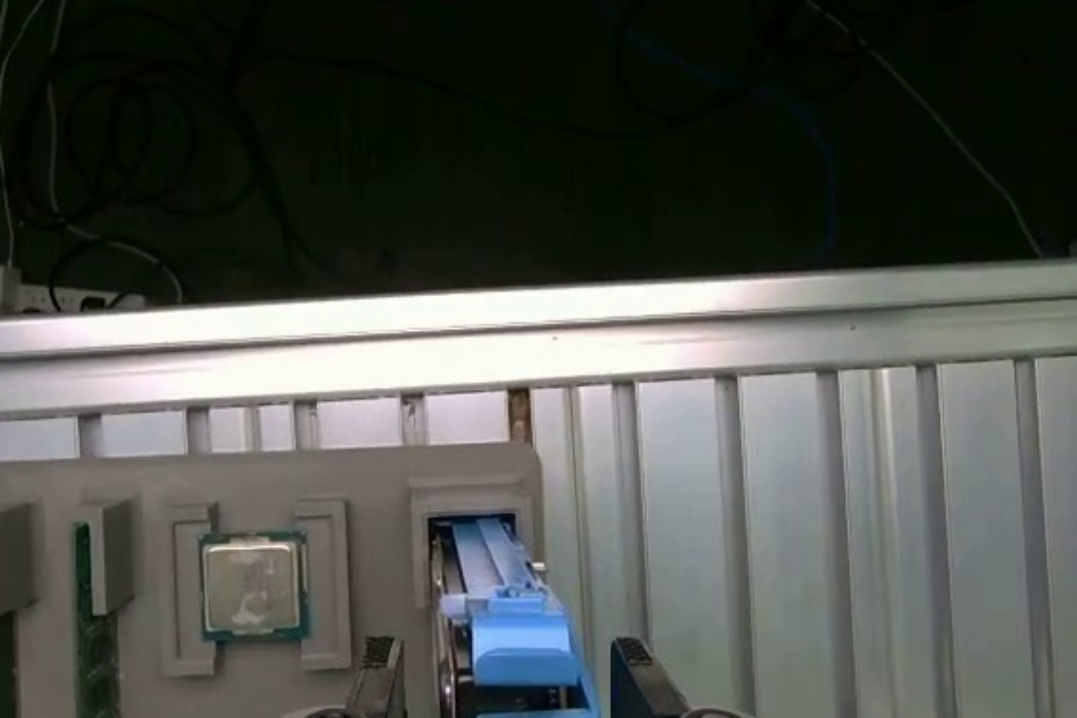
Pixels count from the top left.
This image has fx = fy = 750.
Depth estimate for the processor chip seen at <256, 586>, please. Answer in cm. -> 25.6
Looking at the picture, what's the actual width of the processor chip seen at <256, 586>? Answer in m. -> 0.036
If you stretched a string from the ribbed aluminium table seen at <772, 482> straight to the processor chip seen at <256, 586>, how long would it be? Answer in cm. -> 19.4
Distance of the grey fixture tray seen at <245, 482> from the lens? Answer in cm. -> 26.8
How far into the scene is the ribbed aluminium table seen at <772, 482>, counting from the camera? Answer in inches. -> 11.3
